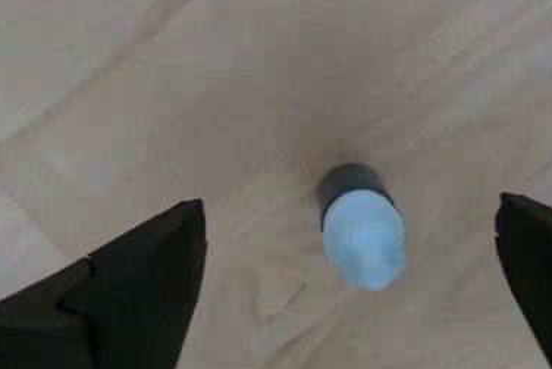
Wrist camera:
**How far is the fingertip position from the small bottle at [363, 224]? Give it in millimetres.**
5 millimetres

